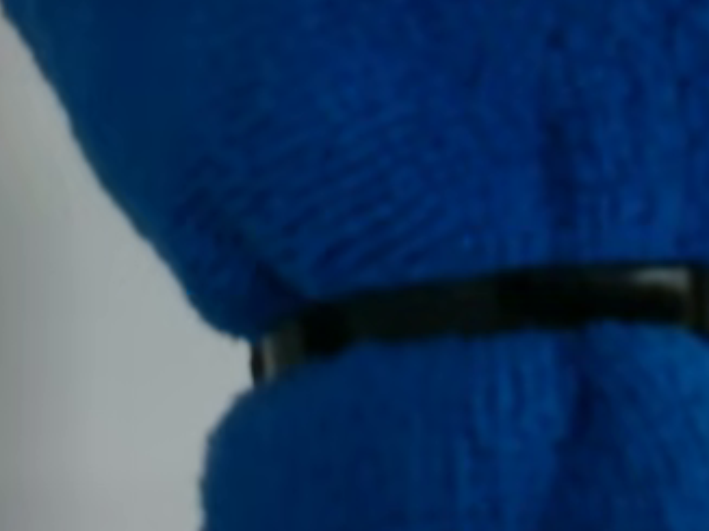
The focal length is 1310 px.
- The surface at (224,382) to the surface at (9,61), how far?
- about 65 mm
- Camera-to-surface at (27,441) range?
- about 224 mm
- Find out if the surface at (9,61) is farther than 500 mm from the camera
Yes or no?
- no
